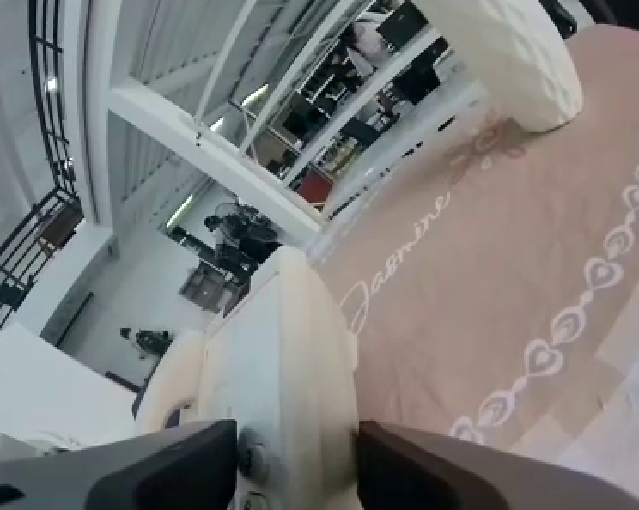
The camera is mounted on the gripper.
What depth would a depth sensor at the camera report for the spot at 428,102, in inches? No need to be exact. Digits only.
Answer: 66
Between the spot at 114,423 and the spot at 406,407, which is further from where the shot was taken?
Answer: spot at 114,423
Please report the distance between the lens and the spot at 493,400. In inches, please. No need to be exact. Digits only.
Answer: 4
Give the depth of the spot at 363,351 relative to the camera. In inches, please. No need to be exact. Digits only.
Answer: 8
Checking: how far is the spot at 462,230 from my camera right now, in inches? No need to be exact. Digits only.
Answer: 8
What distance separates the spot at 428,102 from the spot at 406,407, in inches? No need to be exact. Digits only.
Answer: 81
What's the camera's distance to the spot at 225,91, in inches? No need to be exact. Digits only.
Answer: 75
